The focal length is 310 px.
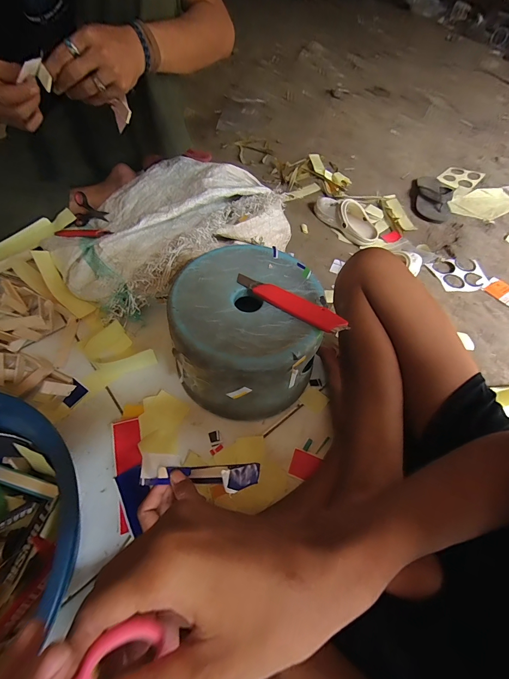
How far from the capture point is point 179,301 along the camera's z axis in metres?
0.429

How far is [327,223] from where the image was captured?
39.93 inches

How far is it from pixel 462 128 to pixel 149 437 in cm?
182.2

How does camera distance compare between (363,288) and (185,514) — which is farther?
(363,288)

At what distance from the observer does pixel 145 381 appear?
21.26 inches

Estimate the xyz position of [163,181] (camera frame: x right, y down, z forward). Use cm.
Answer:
(-19.9, -34.5, 67.5)

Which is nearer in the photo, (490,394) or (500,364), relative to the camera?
(490,394)

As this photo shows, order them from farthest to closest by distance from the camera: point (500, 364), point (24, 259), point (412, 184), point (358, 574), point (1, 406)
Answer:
point (412, 184)
point (500, 364)
point (24, 259)
point (1, 406)
point (358, 574)

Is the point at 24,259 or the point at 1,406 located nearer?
the point at 1,406

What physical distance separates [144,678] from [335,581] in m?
0.098

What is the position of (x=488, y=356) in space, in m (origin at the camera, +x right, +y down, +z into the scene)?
(0.538, 0.039, 0.709)

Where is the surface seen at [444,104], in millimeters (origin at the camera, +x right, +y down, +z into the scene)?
(952, -1179, 1546)

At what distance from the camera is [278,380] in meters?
0.422

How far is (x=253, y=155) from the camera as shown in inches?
49.19

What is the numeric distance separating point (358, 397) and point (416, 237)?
2.424ft

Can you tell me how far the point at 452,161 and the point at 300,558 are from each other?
5.141 feet

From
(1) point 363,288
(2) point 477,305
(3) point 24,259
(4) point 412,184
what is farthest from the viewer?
(4) point 412,184

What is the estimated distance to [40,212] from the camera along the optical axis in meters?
0.734

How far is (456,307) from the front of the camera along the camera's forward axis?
2.593 feet

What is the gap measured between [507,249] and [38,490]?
1238 millimetres

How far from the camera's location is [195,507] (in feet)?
0.582

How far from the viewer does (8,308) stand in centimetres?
53.4

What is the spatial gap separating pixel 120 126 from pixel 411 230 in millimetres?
891
